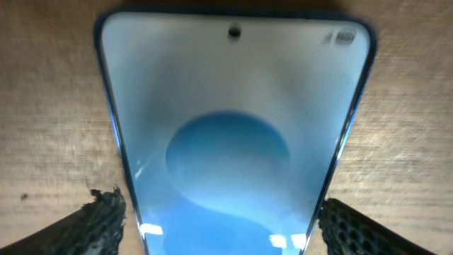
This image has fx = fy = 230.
Robot, is the phone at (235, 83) under 1.4 in from your finger tips?
A) Yes B) No

B)

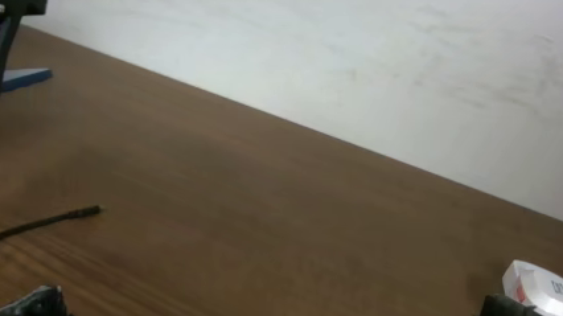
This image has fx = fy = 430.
Robot, is the white adapter under 30 in from your finger tips?
A) Yes B) No

A)

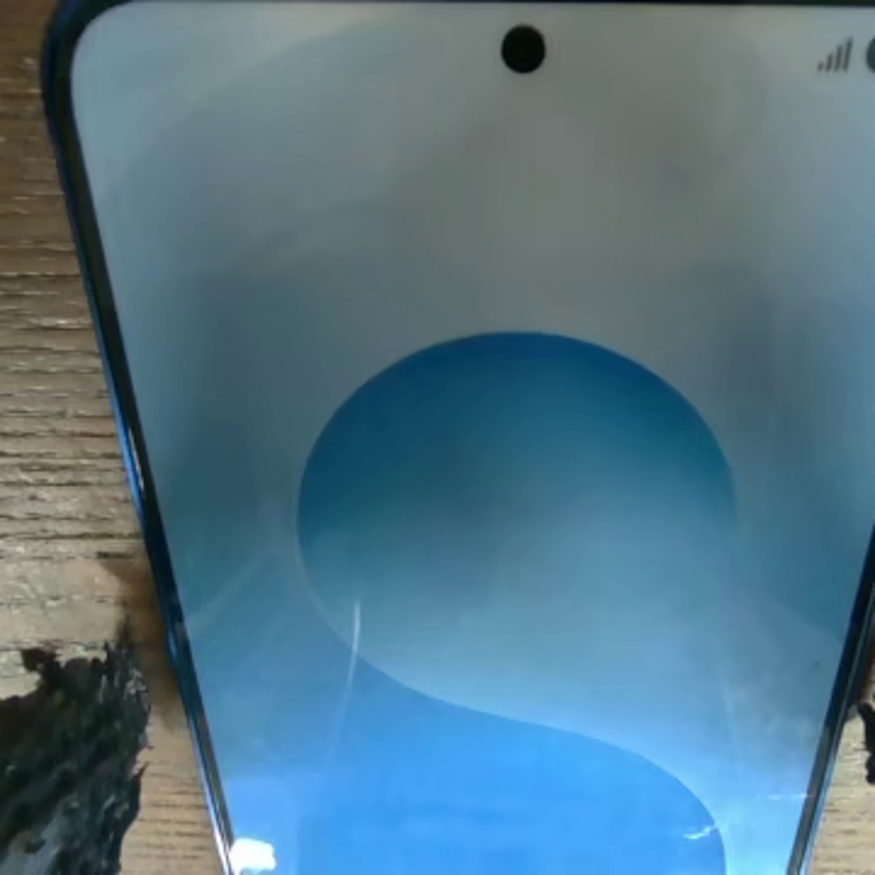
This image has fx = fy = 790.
Robot, is the phone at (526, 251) under 4.6 in from your finger tips?
A) Yes B) No

A)

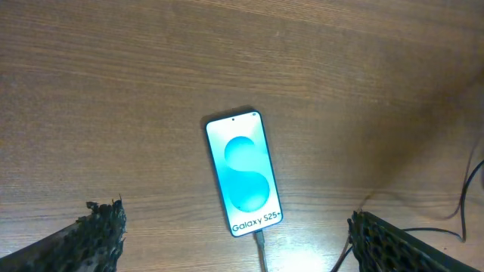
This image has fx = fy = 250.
Robot, is the phone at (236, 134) under 4 in from your finger tips?
A) No B) Yes

A)

